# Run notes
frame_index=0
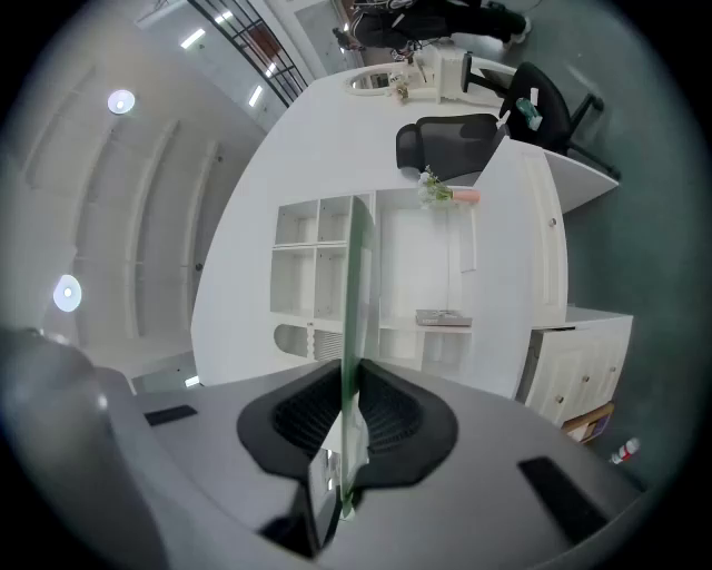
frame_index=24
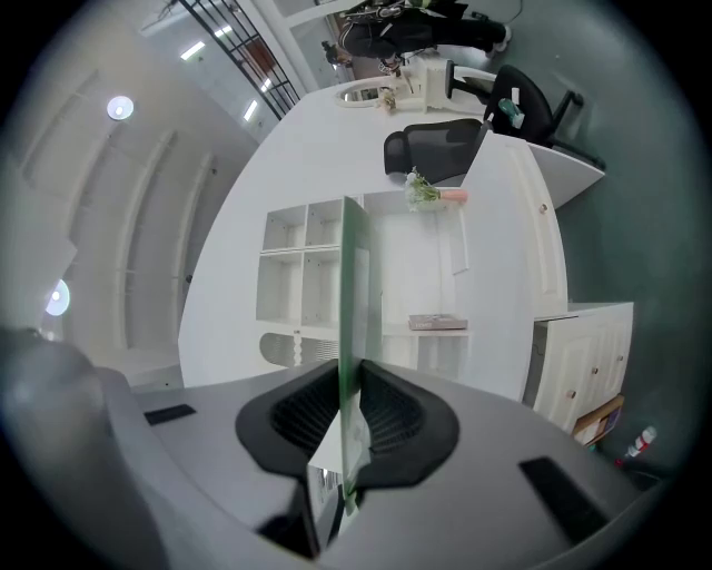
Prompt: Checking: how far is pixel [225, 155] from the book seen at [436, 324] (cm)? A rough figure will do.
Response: 640 cm.

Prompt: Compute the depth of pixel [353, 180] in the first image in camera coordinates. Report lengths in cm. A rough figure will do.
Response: 109 cm.

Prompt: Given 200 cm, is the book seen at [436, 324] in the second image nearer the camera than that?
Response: Yes.

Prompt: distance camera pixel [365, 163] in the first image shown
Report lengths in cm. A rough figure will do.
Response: 107 cm.

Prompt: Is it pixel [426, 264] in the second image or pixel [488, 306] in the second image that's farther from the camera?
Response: Pixel [426, 264] in the second image.

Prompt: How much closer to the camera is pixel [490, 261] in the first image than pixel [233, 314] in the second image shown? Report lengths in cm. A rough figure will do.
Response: 65 cm.

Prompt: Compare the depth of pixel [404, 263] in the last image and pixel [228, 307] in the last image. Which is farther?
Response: Pixel [228, 307] in the last image.

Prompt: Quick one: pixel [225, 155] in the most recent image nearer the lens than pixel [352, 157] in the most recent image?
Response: No.

